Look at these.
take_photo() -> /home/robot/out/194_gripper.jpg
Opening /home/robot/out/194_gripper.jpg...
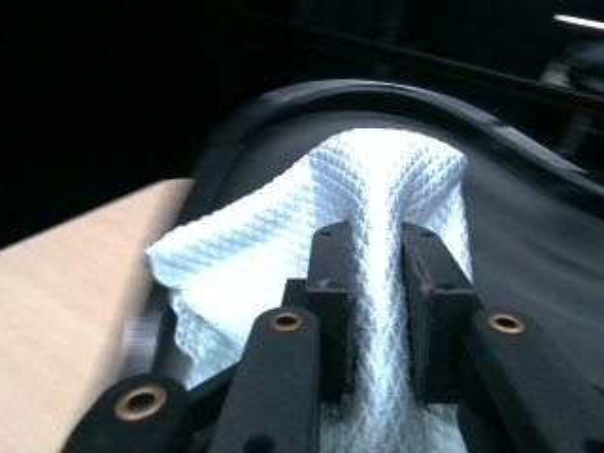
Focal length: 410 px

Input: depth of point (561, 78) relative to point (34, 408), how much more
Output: ~63.4 cm
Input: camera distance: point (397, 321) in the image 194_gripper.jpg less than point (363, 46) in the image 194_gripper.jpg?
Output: Yes
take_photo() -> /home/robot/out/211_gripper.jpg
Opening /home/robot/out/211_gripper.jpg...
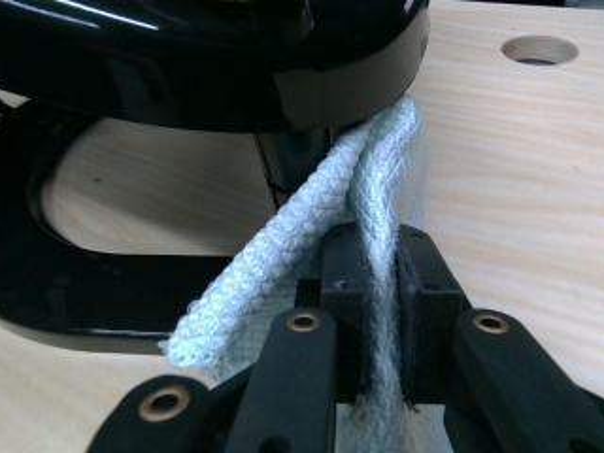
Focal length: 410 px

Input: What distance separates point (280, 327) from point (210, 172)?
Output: ~17.8 cm
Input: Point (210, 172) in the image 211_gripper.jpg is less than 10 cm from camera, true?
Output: No
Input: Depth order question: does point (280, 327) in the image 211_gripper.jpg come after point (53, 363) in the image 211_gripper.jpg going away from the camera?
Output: No
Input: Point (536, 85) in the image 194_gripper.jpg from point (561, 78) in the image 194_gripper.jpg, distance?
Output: ~12.8 cm
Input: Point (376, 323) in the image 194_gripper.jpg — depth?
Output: ~8.2 cm
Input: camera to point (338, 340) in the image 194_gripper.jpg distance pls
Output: ~7.3 cm
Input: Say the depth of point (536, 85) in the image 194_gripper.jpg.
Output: ~84.3 cm
